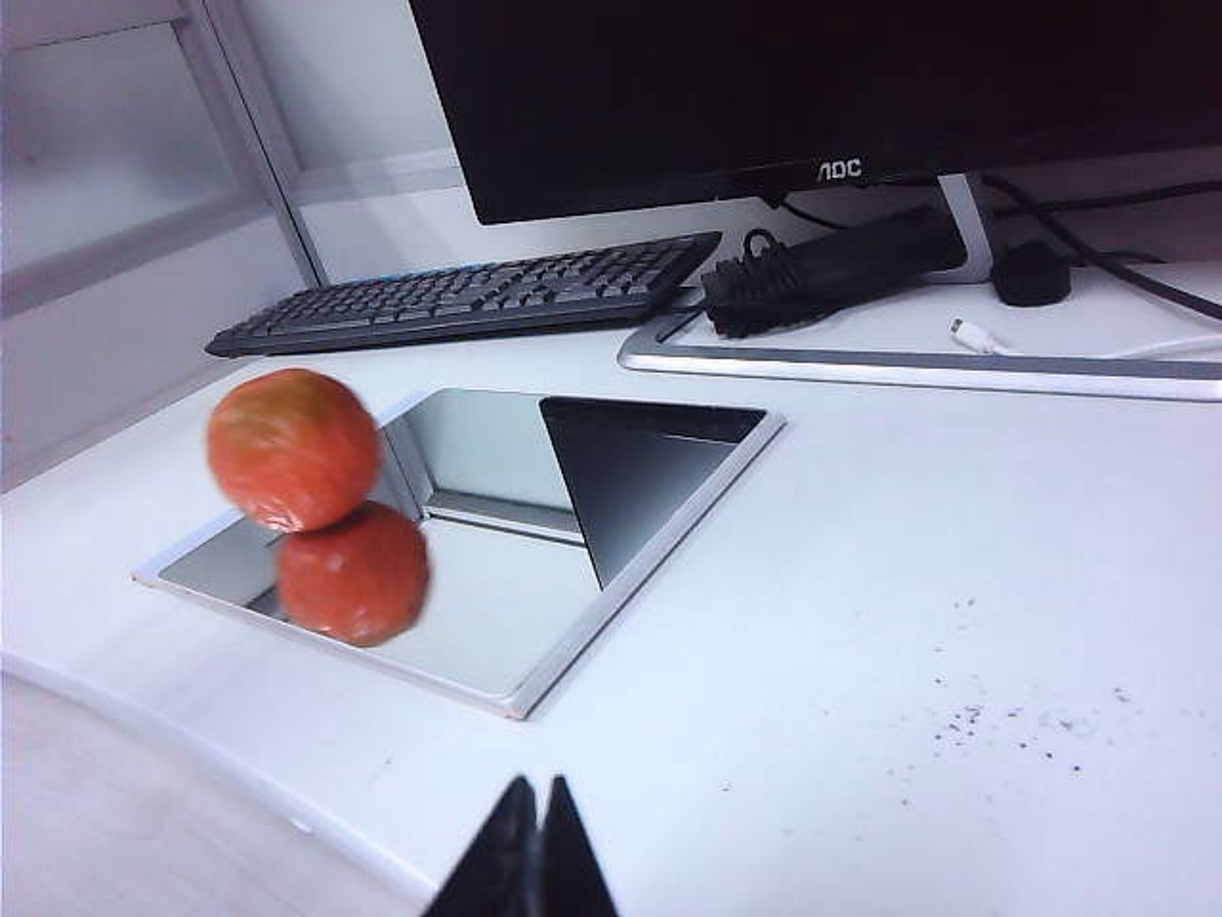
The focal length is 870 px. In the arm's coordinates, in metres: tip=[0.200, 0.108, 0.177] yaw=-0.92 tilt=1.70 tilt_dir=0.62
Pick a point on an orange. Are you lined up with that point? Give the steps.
Orange: pixel (293, 449)
Going straight down, the gripper lands: below the picture
Gap right in the picture ≈ -0.154 m
Gap up in the picture ≈ 0.272 m
Picture right, in the arm's axes = (cos(yaw), sin(yaw)) = (cos(-0.92), sin(-0.92)) = (0.606, -0.796)
Picture up, in the arm's axes = (-sin(yaw), cos(yaw)) = (0.796, 0.606)
Move = gap right × picture right + gap up × picture up = -0.154 × (0.606, -0.796) + 0.272 × (0.796, 0.606) = (0.123, 0.287) m
Goal = tip + move = (0.200, 0.108) + (0.123, 0.287) = (0.323, 0.395) m
Length of the move = √(0.123² + 0.287²) = 0.312 m
Lined up (within 0.02 m)? 0.312 ≥ 0.02, so no
